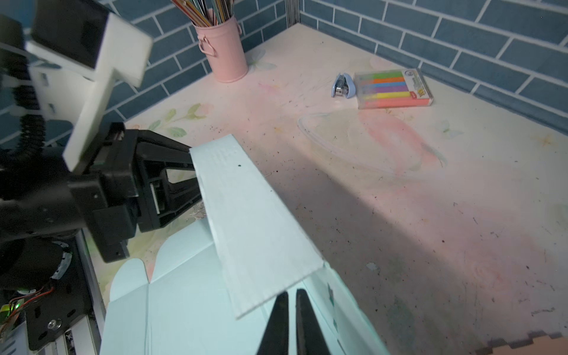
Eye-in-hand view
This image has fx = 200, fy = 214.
Relative to the camera, pixel (129, 167) sits at a depth of 12 centimeters.
In this image, the depth of pixel (159, 225) is roughly 17 centimeters.
From the viewpoint of this photo, pixel (101, 93) is 12 centimeters away.
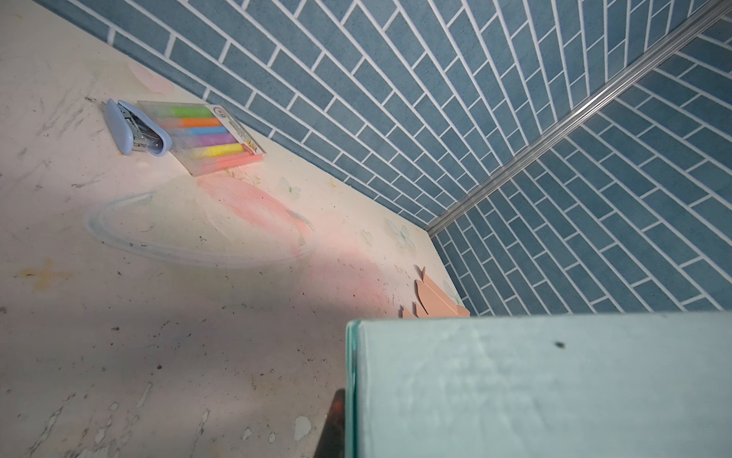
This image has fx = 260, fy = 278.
Relative to the camera, pixel (398, 213) sits at a depth of 89 centimeters.
In this image, the depth of pixel (483, 139) is roughly 76 centimeters.
From the viewpoint of this photo, pixel (183, 31) is 40 centimeters away.
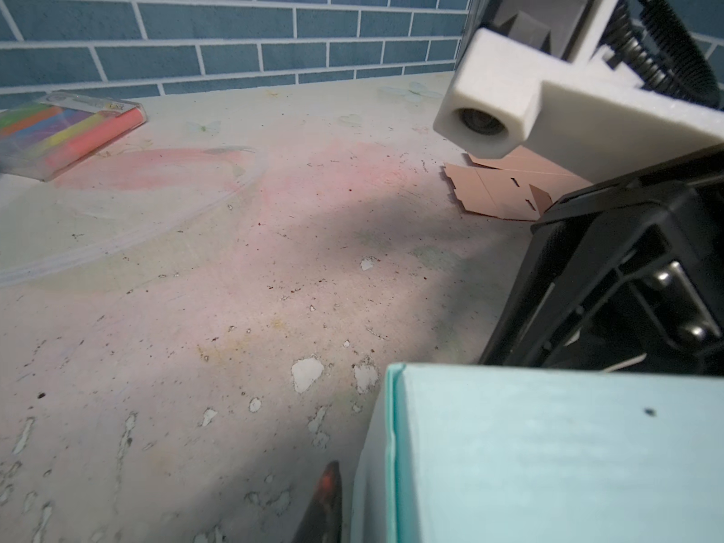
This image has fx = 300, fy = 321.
Relative to the camera, pixel (691, 421) sits at a depth of 6 centimeters.
In this image, the depth of pixel (615, 46) is roughly 12 centimeters.
From the viewpoint of this photo, pixel (249, 181) is 32 centimeters away.
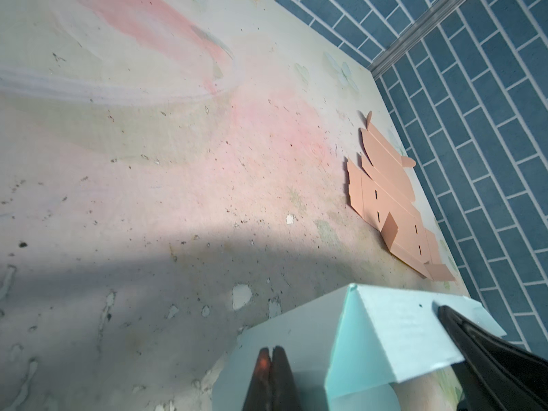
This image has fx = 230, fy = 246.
Relative to the camera, pixel (99, 181) sits at a depth of 16 centimeters.
In this image, the depth of pixel (14, 199) is roughly 13 centimeters.
From the viewpoint of this photo, pixel (413, 322) is 12 centimeters away.
